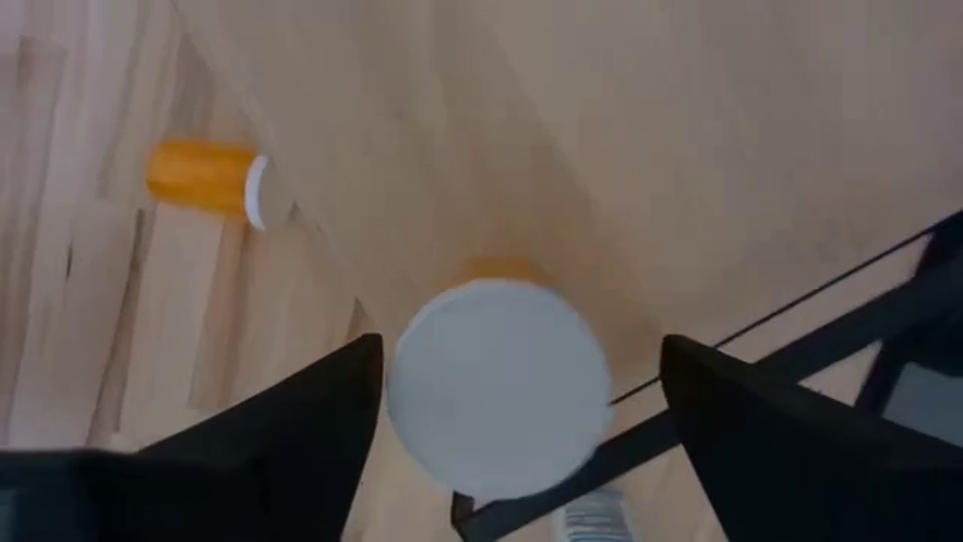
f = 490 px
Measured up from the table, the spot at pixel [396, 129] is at 0 inches.
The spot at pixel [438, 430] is 3 inches above the table.
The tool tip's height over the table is 2 inches.
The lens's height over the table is 6 inches.
